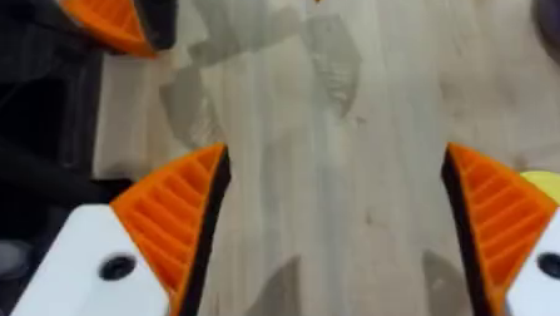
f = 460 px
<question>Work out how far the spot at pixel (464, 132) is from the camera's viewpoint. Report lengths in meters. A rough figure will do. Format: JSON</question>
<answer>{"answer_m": 0.37}</answer>
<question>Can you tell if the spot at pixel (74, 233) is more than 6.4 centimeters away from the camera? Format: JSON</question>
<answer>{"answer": true}</answer>
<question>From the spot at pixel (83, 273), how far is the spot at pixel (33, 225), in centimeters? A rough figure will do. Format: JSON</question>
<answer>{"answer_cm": 149}</answer>
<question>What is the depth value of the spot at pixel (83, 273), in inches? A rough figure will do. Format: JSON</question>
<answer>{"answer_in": 5}</answer>
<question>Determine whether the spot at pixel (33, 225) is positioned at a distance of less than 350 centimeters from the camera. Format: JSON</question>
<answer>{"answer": true}</answer>
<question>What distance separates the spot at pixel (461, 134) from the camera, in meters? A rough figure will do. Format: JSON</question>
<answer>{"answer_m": 0.37}</answer>
